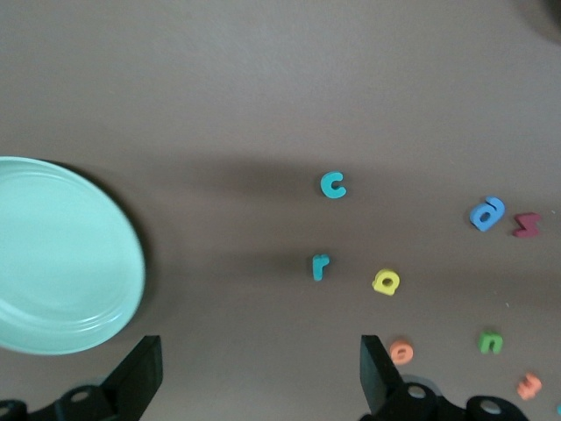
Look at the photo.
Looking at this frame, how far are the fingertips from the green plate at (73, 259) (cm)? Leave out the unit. 25.7
